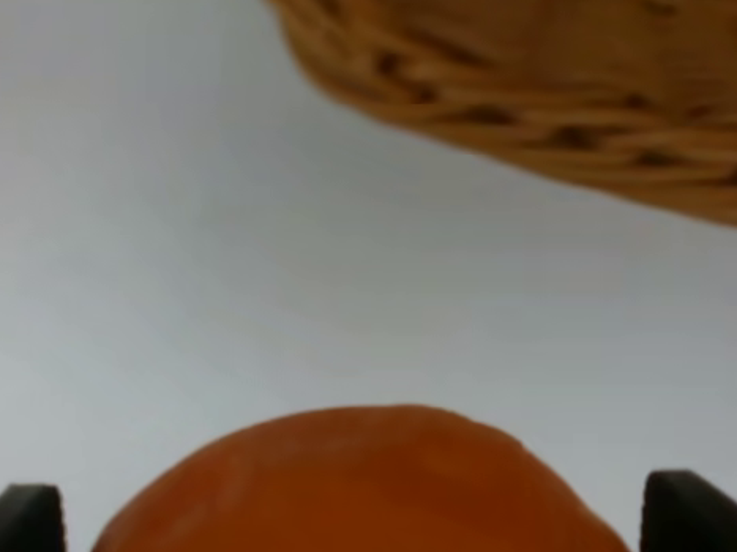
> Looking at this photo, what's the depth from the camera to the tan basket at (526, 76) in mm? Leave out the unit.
151
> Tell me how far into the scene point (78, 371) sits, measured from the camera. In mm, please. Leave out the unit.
233
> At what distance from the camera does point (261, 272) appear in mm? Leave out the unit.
234
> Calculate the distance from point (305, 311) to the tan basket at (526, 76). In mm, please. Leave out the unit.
104
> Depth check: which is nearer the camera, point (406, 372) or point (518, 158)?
point (518, 158)
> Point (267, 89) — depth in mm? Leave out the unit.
228
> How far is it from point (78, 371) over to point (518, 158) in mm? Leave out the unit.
132
